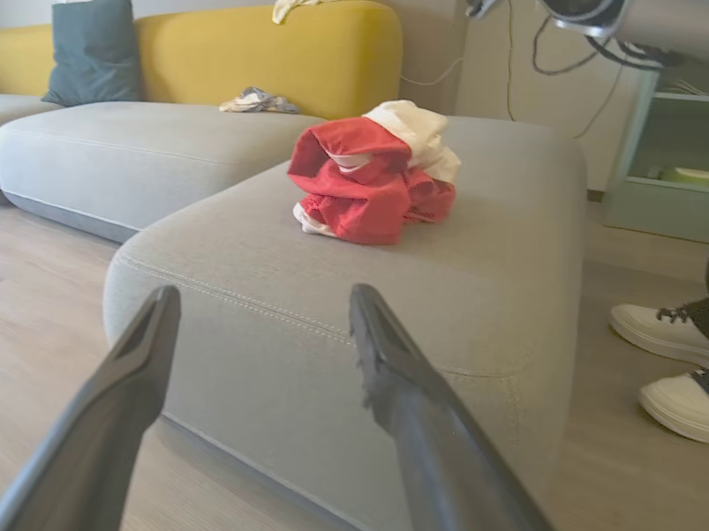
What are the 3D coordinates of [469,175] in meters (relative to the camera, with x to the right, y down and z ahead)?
(0.183, -0.147, 0.744)

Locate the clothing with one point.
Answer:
[368,179]

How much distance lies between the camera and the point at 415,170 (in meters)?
0.533

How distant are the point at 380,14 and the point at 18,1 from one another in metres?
2.162

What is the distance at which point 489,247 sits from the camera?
530 mm

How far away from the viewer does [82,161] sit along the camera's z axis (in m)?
1.073

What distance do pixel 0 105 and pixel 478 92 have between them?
1.782 m

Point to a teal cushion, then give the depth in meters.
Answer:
[95, 48], 1.430 meters

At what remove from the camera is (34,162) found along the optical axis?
1.162 metres

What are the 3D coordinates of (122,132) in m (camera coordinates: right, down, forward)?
(-0.616, -0.355, 1.057)

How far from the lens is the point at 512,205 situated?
646 millimetres

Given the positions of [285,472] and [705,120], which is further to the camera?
[705,120]

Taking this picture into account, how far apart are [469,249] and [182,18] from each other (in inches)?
57.39

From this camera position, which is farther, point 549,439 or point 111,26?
point 111,26

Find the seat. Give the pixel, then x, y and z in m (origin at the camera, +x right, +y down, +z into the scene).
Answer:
(492, 232), at (0.164, -0.041, 0.562)

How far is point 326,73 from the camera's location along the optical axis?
4.262 ft

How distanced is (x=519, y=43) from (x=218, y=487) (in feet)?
5.243

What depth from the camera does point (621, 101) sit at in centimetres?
151.0

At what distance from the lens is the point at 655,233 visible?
152.5 cm

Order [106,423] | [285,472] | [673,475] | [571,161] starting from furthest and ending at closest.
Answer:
[571,161] > [673,475] > [285,472] > [106,423]
